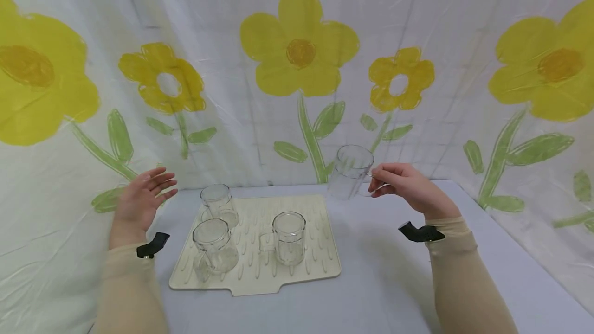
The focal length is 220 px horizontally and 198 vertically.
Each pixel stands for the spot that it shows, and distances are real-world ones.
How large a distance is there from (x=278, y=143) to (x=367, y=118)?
0.907ft

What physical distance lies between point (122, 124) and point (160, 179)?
170 mm

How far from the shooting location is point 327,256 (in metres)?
0.556

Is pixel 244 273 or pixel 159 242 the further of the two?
pixel 244 273

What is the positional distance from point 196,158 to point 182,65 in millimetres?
287

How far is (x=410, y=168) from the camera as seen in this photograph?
42.4 cm

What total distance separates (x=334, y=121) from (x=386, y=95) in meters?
0.159

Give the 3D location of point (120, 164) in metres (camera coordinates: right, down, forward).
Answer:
(-0.425, -0.008, 0.518)

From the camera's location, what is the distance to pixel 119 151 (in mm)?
515

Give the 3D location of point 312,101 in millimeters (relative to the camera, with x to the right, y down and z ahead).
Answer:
(33, -201, 599)

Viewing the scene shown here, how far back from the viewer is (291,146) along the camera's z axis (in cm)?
67.7

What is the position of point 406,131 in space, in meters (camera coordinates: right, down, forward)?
(0.329, -0.123, 0.682)

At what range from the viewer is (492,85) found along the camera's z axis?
0.571m

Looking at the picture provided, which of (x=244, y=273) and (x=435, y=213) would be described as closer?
(x=435, y=213)

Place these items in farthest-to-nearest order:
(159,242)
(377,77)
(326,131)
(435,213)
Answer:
(326,131), (377,77), (159,242), (435,213)

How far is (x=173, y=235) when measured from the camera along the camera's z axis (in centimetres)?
65.8

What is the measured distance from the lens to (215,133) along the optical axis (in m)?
0.637

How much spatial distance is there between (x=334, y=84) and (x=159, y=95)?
0.439 metres

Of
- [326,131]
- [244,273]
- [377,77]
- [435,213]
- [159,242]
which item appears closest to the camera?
[435,213]

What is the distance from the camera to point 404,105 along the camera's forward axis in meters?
0.628

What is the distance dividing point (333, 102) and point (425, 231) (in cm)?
41.2

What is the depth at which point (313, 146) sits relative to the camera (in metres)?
0.690
